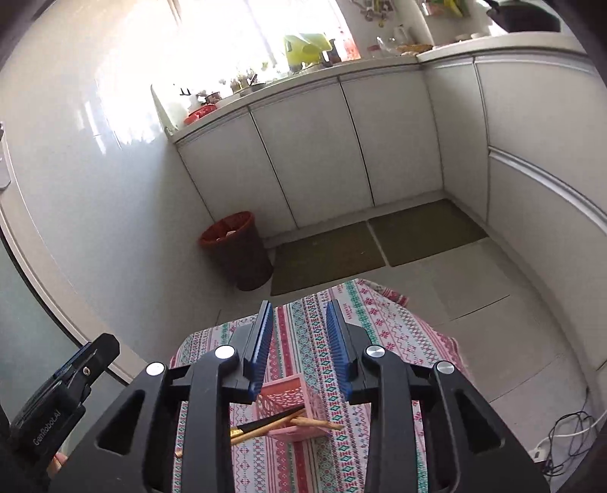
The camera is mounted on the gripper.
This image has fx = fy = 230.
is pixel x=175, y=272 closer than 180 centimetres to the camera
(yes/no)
Yes.
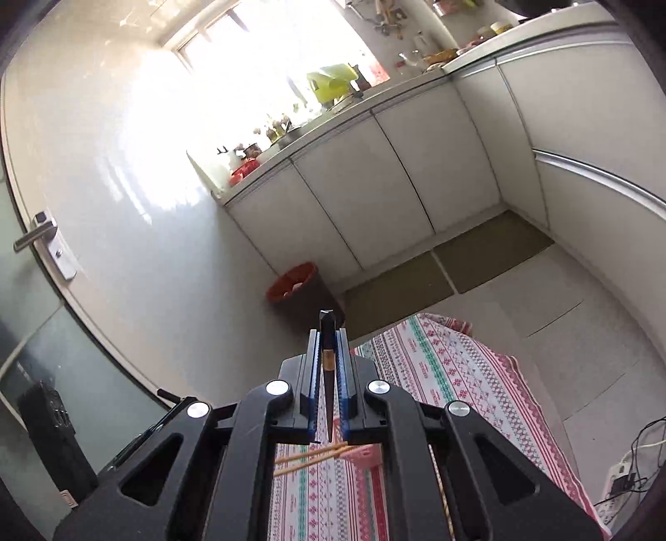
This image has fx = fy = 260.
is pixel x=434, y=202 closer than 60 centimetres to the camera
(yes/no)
No.
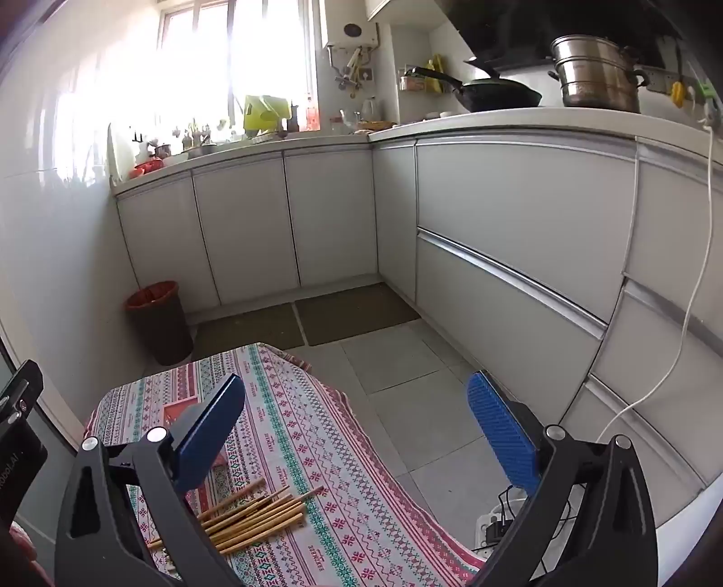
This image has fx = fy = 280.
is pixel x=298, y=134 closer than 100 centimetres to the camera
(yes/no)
No.
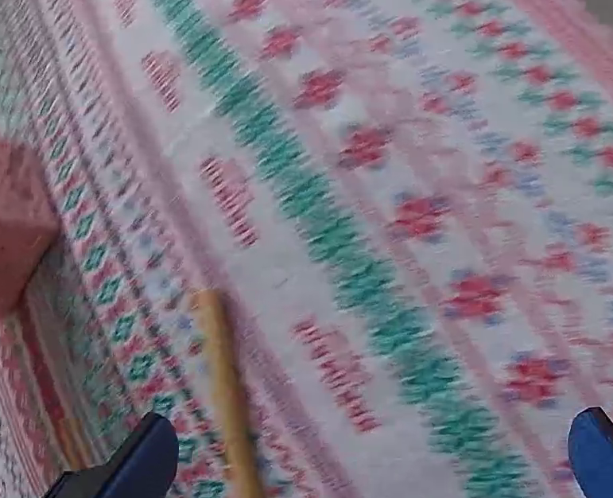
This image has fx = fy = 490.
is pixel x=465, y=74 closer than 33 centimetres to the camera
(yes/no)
Yes.
